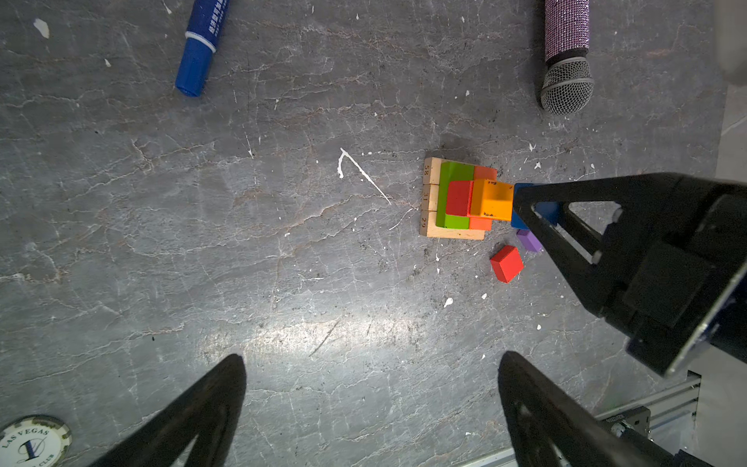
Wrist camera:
Prompt: Which way would a fan aimed from the glittery microphone at the green block at pixel x=455, y=171 push the air, right or left as seen by the camera?
Response: Left.

Prompt: Say someone nudges the yellow-orange block at pixel x=491, y=193 straight away from the middle of the picture. Would it slide left or right?
Response: Right.

Prompt: With left and right reversed by mistake, which of the glittery microphone or the green block at pixel x=455, y=171 would be picked as 'the one on the right'?
Response: The green block.

Prompt: Want the red block at pixel x=507, y=263 farther from the image centre? Push it from which side, right or left?
Response: Left.

